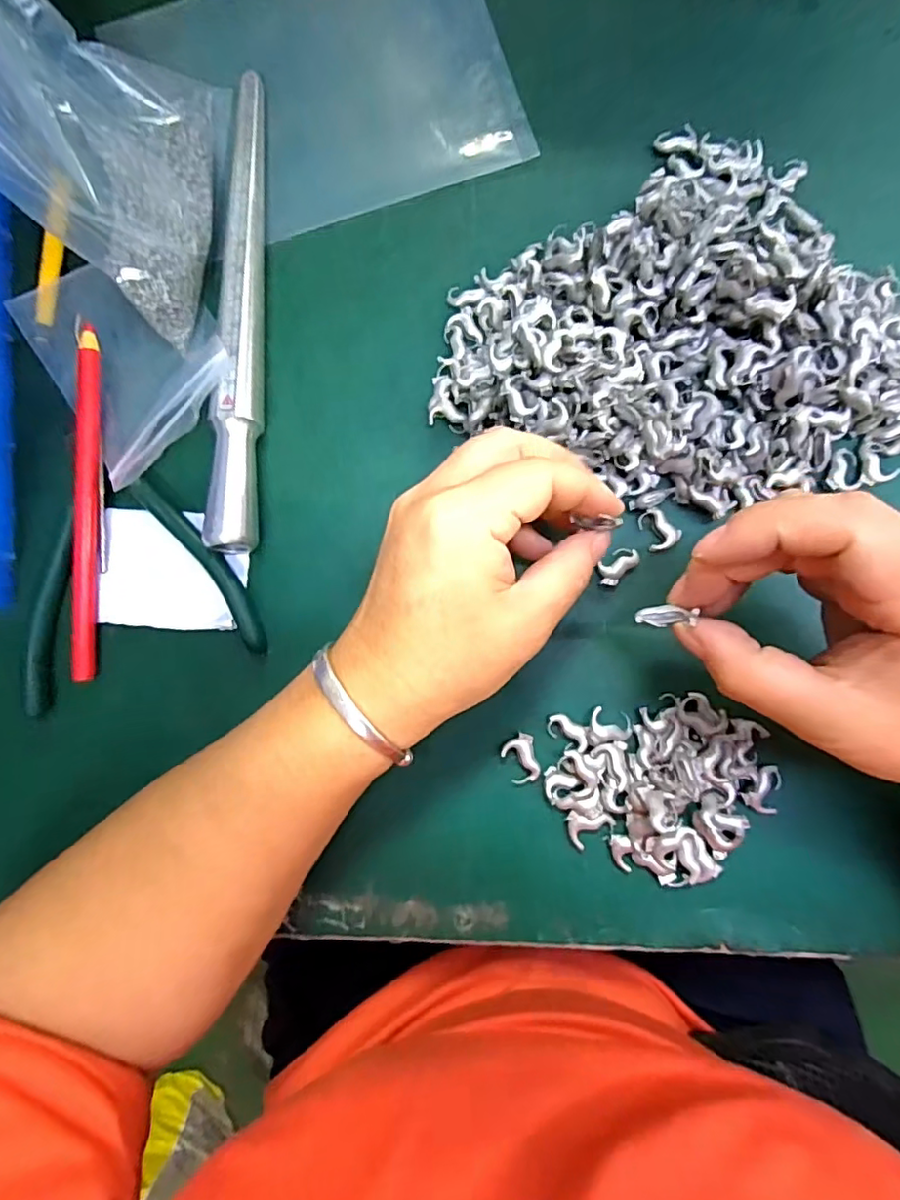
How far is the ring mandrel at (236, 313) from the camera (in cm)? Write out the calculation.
Edge pixels: (254, 73), (230, 553)
Physical span ≈ 23.2 cm
Apparent span = sqrt((254 - 230)^2 + (553 - 73)^2) = 481 px
Focal length ≈ 580 px
Depth = focal length * physical span / apparent span = 580 * 23.2 / 481 = 28.0 cm
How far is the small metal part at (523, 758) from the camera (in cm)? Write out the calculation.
Edge pixels: (519, 732), (532, 783)
Physical span ≈ 2.3 cm
Apparent span = sqrt((532 - 519)^2 + (783 - 732)^2) = 53 px
Depth = focal length * physical span / apparent span = 580 * 2.3 / 53 = 25.2 cm
